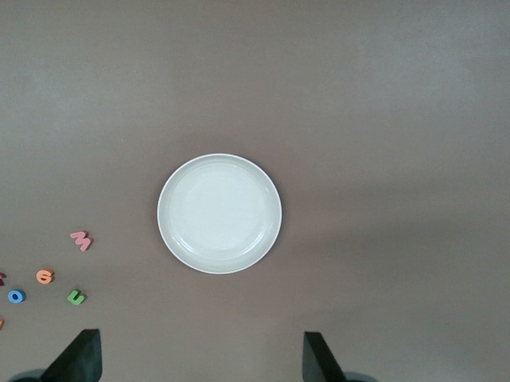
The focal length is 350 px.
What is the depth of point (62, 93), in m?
0.527
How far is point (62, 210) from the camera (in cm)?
57.3
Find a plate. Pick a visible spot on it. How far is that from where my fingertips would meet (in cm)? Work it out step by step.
Where the fingertips would meet: pixel (205, 339), depth ≈ 16.4 cm
Plate: pixel (219, 212), depth ≈ 56.9 cm
Ahead = object depth − fingertip depth = 56.9 − 16.4 = 40.5 cm
Right of the fingertips ≈ -0.4 cm
Down from the fingertips ≈ -6.3 cm
Total distance = √(ahead² + right² + down²) = √(40.5² + (-0.4)² + (-6.3)²) = 41.0 cm
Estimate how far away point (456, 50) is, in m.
0.514
